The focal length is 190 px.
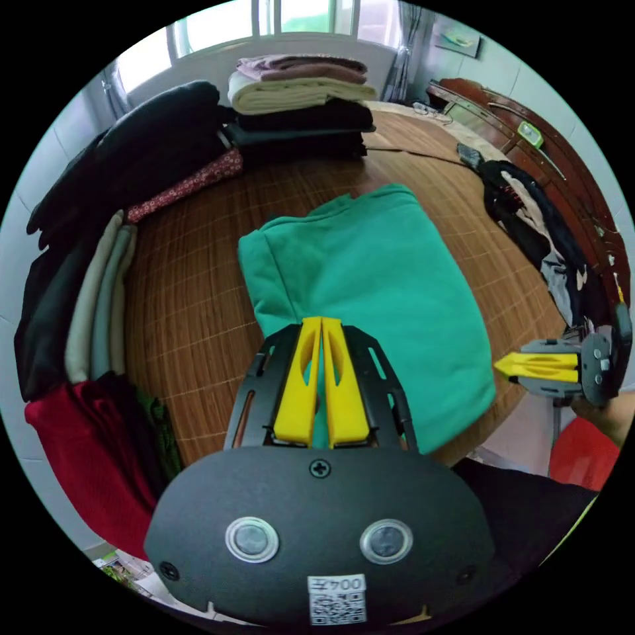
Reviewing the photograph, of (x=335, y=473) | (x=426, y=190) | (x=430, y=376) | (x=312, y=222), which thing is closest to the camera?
(x=335, y=473)

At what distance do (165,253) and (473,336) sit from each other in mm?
684

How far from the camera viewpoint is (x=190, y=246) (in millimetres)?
363

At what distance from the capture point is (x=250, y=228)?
377mm

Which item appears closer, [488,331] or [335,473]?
[335,473]

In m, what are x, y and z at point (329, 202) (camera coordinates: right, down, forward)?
(0.020, -0.282, 0.376)

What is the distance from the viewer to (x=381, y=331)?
25.6 cm

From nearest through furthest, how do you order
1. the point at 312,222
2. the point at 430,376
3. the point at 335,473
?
the point at 335,473 → the point at 430,376 → the point at 312,222

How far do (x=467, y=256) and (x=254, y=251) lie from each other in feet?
1.692

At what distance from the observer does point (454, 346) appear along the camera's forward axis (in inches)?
9.44

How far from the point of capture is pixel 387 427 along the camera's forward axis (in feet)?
0.207

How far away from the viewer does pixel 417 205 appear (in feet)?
0.980

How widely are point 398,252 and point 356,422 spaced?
29.4cm

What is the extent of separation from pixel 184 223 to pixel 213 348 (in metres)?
0.376

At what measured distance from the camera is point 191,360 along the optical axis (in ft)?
0.973

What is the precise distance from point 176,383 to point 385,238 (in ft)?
1.541

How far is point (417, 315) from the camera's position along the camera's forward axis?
0.841ft

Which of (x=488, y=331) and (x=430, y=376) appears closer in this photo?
(x=430, y=376)

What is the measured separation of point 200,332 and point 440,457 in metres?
0.515

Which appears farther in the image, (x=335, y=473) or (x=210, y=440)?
(x=210, y=440)

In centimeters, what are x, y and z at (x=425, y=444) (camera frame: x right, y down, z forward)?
(14.9, 17.0, 21.0)

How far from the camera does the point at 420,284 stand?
0.267 metres

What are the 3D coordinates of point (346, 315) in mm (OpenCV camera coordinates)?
(37, -13, 271)
